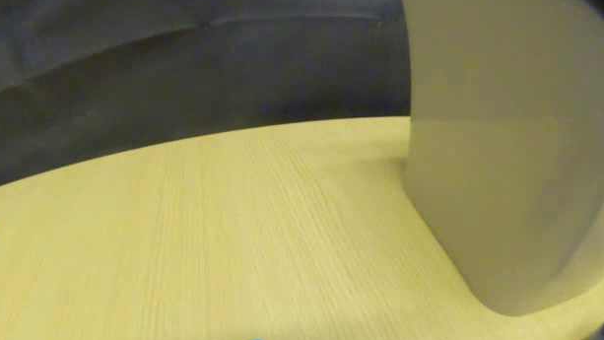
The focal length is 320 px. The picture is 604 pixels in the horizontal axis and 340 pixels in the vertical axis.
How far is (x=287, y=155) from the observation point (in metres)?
0.37

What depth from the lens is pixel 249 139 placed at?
1.369ft

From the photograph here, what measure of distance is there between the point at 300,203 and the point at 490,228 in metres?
0.16

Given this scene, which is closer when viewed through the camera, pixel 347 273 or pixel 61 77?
pixel 347 273

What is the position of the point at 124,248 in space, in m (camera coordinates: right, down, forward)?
(-0.142, 0.068, 0.216)

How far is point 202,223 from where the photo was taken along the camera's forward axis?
0.816 ft

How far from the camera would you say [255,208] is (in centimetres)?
26.9

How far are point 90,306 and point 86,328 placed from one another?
2.1cm

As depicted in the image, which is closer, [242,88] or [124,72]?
[124,72]

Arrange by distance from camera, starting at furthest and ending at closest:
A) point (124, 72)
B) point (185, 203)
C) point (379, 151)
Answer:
point (124, 72) > point (379, 151) > point (185, 203)

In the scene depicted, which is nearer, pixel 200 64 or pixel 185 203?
pixel 185 203

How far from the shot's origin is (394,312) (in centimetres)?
17.1

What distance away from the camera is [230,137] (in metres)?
0.42

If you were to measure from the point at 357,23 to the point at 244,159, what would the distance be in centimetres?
39.9

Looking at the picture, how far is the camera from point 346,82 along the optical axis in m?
0.58

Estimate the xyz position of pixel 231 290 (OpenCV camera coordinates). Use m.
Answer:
(-0.044, 0.087, 0.184)

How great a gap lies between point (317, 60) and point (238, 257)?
17.87 inches

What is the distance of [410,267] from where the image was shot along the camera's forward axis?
20.7cm

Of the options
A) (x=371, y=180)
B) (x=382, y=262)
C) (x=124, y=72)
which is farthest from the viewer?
(x=124, y=72)

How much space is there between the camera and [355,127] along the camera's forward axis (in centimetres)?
45.7

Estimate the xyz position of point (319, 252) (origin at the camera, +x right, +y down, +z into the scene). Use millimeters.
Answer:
(14, 66, 220)

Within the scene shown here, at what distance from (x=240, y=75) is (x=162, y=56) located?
5.31 inches

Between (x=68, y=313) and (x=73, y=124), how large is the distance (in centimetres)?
42.9
